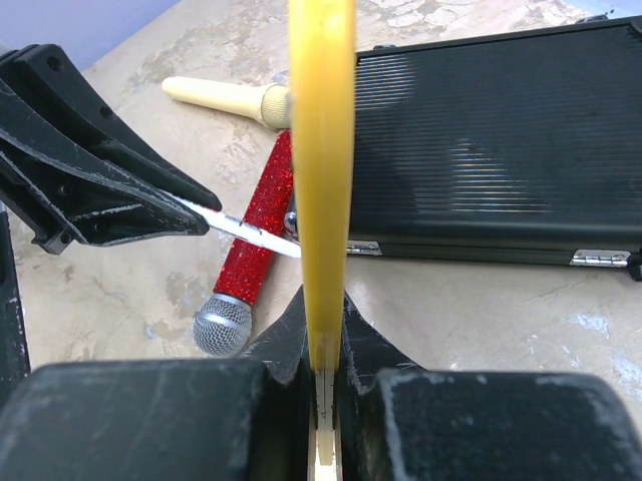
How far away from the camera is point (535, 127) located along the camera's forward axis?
0.294 meters

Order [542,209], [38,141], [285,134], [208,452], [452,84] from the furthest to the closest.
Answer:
1. [285,134]
2. [452,84]
3. [542,209]
4. [38,141]
5. [208,452]

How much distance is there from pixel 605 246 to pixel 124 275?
0.450 metres

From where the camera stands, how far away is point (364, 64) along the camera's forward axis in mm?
380

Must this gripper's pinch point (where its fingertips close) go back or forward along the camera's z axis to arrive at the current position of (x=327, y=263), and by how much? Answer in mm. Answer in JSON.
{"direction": "back", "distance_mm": 82}

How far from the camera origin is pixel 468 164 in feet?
0.972

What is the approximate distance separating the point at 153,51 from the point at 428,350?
25.00 inches

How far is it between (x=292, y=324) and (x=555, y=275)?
0.271 metres

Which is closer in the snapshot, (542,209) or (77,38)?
(542,209)

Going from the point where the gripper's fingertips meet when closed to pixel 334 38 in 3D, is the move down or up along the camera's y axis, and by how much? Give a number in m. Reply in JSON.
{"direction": "up", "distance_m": 0.044}

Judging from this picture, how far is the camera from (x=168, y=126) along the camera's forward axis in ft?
1.760

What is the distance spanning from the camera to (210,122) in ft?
1.679

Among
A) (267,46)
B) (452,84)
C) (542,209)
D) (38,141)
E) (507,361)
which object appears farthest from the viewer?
(267,46)

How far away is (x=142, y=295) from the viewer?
1.376 feet

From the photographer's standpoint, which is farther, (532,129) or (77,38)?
(77,38)

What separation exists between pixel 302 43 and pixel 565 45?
14.28 inches

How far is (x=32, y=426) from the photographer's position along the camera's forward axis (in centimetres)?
3.0

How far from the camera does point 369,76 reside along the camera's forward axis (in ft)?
1.215

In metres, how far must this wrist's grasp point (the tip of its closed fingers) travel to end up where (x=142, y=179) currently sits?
0.140

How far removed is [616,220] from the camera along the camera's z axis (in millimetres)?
247

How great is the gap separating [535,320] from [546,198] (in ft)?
0.298

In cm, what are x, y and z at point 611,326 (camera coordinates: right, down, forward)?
(19.9, 5.6, 27.5)

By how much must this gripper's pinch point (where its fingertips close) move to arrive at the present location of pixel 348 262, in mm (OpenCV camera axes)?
(19, -4, 210)

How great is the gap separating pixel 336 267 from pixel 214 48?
2.051 feet

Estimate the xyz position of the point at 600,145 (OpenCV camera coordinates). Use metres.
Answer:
(0.189, -0.071, 0.272)

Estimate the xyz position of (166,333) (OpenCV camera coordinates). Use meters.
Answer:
(-0.161, 0.085, 0.388)

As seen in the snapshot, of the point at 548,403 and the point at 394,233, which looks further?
the point at 394,233
